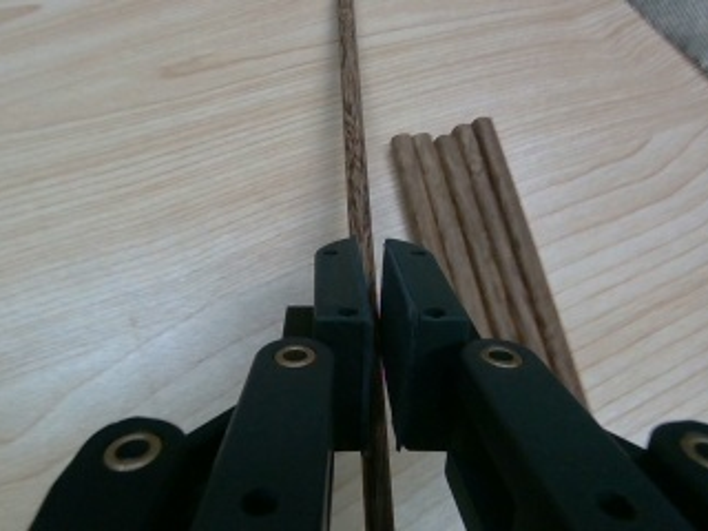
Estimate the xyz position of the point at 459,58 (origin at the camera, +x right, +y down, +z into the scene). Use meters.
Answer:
(0.040, -0.079, 0.186)

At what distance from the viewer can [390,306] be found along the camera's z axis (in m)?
0.094

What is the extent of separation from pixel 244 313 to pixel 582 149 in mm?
129

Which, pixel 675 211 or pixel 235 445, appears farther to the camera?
pixel 675 211

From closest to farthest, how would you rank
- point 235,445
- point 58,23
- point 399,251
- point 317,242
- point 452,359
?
point 235,445 → point 452,359 → point 399,251 → point 317,242 → point 58,23

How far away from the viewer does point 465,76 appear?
183 millimetres

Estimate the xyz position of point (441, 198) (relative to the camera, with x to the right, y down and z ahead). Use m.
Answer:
(0.027, -0.021, 0.152)

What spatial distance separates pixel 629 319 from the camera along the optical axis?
14.6 centimetres

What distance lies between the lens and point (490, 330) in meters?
0.137

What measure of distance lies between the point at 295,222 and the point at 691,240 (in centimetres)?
12.7

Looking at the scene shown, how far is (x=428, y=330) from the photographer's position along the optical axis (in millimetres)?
77

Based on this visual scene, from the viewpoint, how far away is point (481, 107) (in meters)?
0.177

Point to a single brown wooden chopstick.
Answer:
[350,133]

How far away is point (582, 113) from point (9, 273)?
198 millimetres

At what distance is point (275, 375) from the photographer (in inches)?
2.66

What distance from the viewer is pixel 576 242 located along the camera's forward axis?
156 millimetres

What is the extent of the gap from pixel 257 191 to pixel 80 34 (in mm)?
101

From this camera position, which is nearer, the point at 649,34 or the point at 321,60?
the point at 321,60
